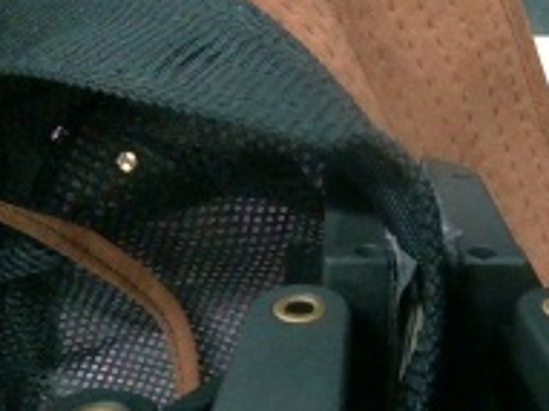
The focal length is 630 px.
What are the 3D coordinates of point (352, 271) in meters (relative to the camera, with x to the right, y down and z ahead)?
(0.010, 0.008, 0.080)

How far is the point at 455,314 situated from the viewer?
3.12 inches

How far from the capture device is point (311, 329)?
7.1cm

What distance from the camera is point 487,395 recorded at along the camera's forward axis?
8.0 cm

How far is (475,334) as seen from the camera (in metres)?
0.079

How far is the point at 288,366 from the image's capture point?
6.5 centimetres

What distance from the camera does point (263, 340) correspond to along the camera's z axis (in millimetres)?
69

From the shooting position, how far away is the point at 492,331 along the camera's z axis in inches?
3.06

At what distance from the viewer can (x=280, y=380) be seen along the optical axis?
0.208ft

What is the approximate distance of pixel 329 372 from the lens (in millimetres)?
64
